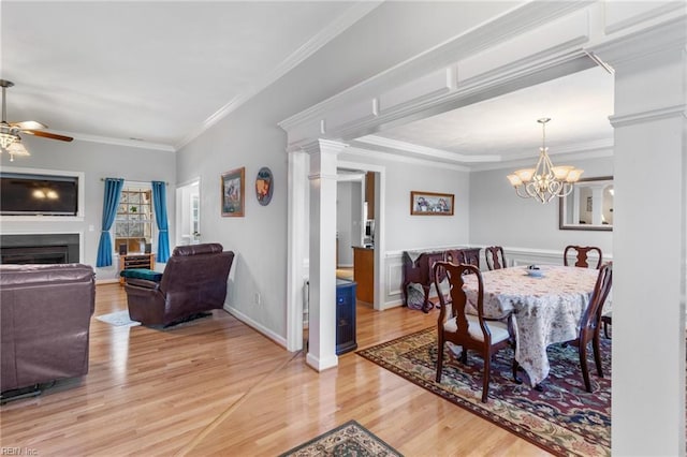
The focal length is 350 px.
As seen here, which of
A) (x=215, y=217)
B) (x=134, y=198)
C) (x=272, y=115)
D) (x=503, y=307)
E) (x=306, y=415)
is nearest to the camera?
(x=306, y=415)

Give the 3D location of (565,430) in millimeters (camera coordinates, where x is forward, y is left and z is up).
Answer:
(2230, -1423, -1299)

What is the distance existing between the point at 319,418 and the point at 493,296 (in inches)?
67.1

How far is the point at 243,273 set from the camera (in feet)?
15.0

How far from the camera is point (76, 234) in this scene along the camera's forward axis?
6422 mm

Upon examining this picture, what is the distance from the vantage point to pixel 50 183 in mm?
6168

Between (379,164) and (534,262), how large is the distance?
3178 millimetres

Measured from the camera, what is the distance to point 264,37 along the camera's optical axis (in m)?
2.96

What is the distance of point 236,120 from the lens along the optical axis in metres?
4.61

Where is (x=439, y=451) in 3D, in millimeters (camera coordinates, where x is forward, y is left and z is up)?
(2037, -563, -1306)

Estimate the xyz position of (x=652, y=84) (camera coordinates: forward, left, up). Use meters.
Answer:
(1.24, -1.10, 0.52)

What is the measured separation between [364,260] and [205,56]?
3.56 metres

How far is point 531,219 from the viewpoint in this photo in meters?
6.00

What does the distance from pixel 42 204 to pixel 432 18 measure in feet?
23.3

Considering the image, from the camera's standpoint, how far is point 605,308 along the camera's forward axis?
364cm

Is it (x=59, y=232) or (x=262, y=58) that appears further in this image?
(x=59, y=232)

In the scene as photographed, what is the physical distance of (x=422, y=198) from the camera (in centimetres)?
590

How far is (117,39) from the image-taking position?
117 inches

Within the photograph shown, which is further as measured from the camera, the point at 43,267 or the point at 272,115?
the point at 272,115

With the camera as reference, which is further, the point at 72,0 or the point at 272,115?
the point at 272,115

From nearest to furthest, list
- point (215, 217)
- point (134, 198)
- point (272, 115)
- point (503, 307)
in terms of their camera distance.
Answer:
1. point (503, 307)
2. point (272, 115)
3. point (215, 217)
4. point (134, 198)

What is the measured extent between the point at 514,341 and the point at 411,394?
979 mm

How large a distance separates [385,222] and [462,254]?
53.3 inches
